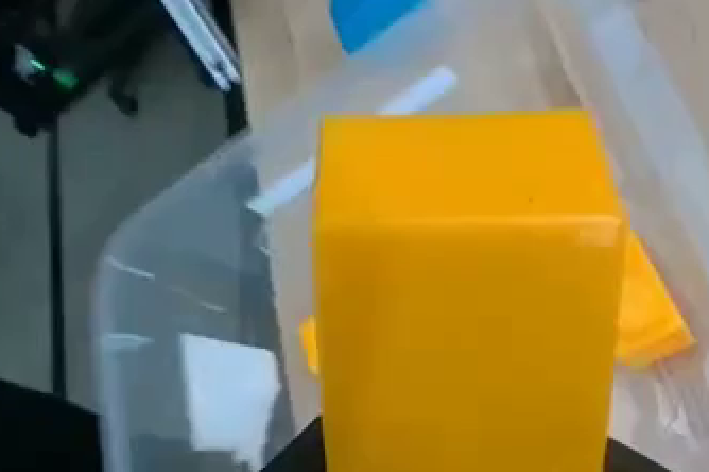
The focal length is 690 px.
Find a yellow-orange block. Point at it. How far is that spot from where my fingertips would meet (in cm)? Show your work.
Where the fingertips would meet: pixel (455, 441), depth: about 10.9 cm
Yellow-orange block: pixel (472, 334), depth: about 7.0 cm
Forward = object depth - fingertip depth = 7.0 - 10.9 = -3.9 cm
Right of the fingertips: about -0.2 cm
Down from the fingertips: about -1.7 cm
Total distance = sqrt(forward^2 + right^2 + down^2) = sqrt((-3.9)^2 + (-0.2)^2 + (-1.7)^2) = 4.3 cm
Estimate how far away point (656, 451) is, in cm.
31.6
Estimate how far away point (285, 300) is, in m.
0.43
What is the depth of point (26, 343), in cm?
173.8
